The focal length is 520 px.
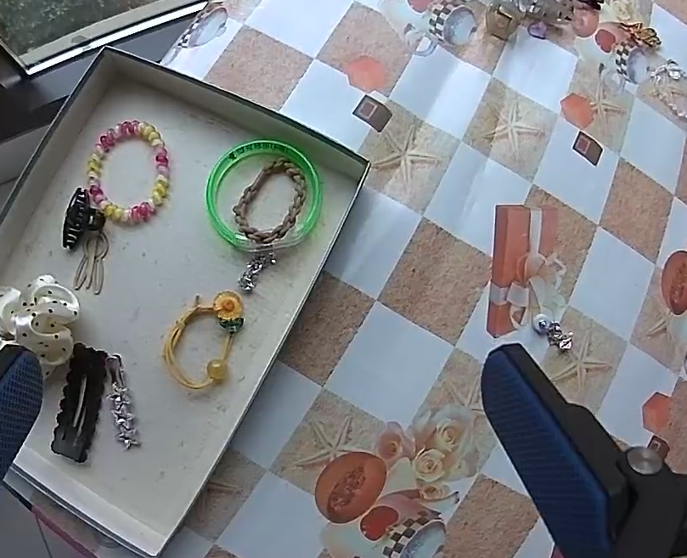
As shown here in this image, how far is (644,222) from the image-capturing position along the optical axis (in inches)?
14.81

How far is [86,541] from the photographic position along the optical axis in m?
0.310

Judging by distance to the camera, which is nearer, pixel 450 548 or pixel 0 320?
pixel 0 320

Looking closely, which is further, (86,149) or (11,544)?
(11,544)

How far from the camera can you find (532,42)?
15.42 inches

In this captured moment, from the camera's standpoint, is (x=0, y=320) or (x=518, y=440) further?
(x=0, y=320)

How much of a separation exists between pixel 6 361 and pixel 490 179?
34.3 cm

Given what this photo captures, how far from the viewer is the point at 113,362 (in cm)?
32.3

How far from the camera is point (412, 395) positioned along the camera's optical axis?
34.6 centimetres

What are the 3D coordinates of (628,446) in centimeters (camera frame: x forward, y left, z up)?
(35.1, -22.5, -13.6)

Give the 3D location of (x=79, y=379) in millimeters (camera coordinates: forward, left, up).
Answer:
(317, 175, -73)

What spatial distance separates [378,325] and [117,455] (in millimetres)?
198

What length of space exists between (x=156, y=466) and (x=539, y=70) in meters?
0.418

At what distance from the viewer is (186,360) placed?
13.04 inches

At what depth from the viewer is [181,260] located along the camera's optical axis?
0.338 meters

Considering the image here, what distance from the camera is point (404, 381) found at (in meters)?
0.347

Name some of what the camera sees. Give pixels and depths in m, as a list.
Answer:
- tray (139, 523): 0.315 m

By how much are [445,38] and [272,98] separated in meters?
0.151
